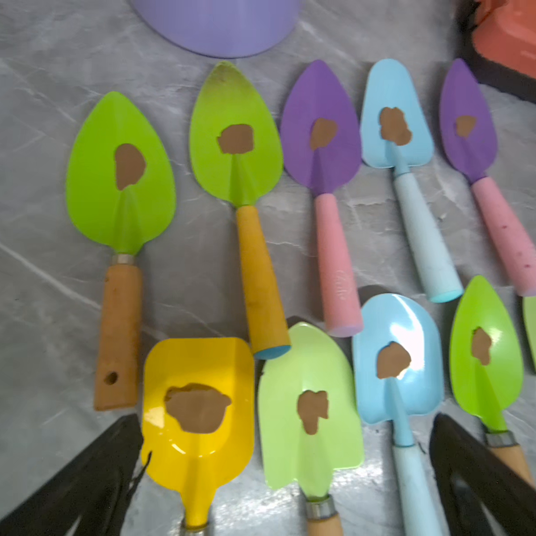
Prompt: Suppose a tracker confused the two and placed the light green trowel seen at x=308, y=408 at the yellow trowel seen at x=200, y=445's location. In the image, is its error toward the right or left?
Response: left

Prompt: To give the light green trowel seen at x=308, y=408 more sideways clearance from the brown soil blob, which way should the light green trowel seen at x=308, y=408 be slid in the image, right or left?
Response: right

